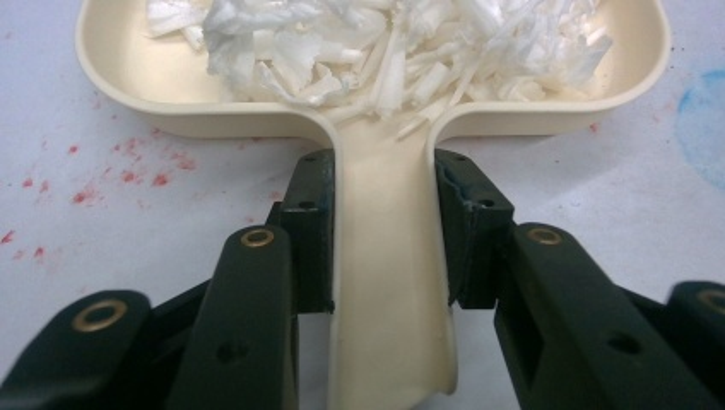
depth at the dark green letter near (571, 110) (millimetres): not found
estimated 3D distance, pixel (361, 287) to pixel (378, 123) (millimetres): 45
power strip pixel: not visible
shreds position in the image: (385, 41)
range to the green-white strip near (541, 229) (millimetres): no green-white strip visible
